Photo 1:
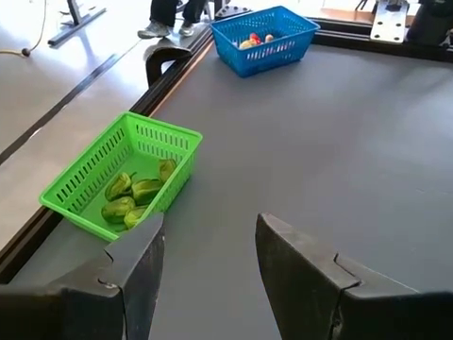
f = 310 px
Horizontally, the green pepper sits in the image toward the left.
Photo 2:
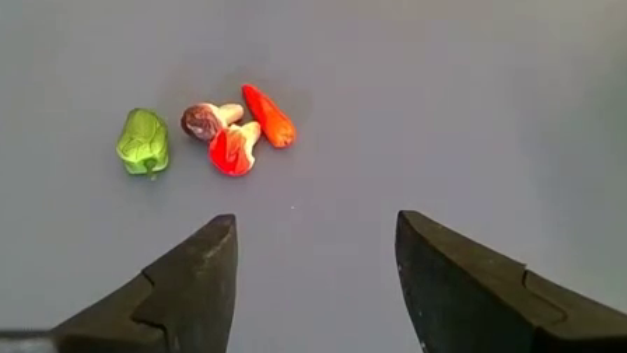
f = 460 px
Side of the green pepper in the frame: left.
